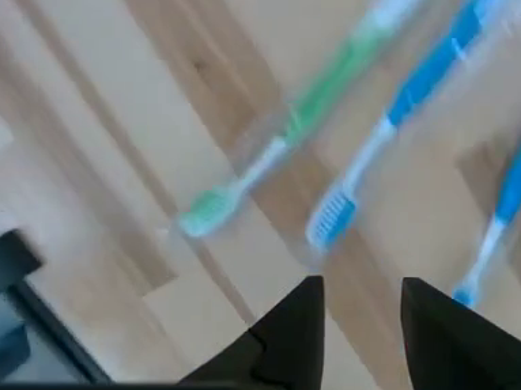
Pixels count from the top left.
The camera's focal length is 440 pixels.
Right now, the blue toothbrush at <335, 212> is 9.0 centimeters from the gripper tips.
